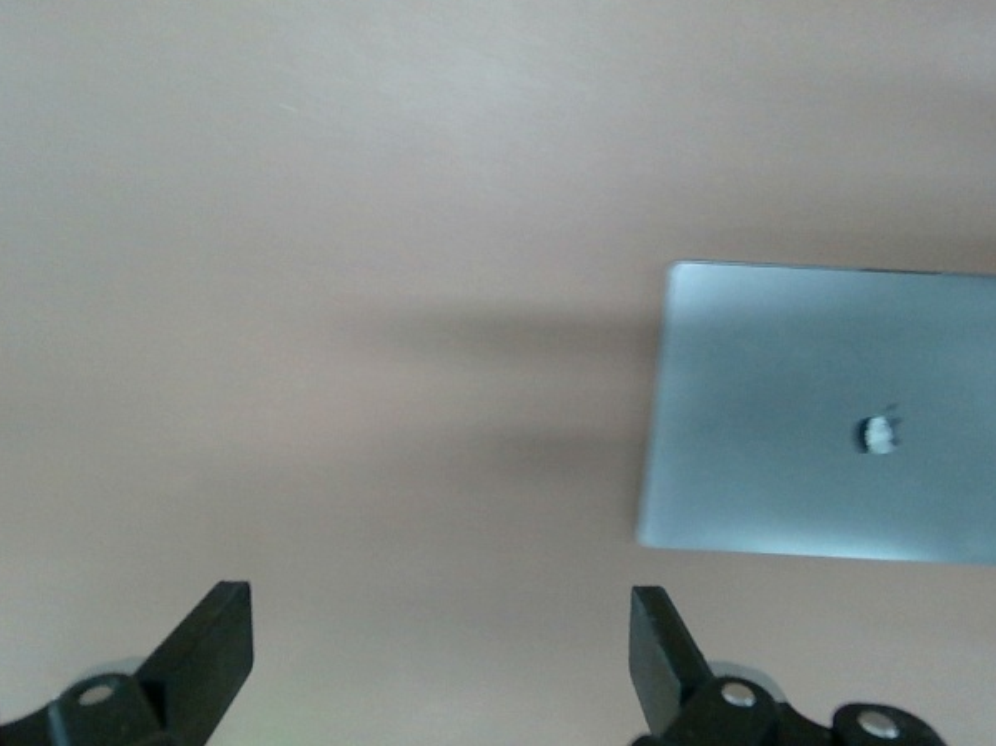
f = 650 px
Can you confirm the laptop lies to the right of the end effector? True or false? True.
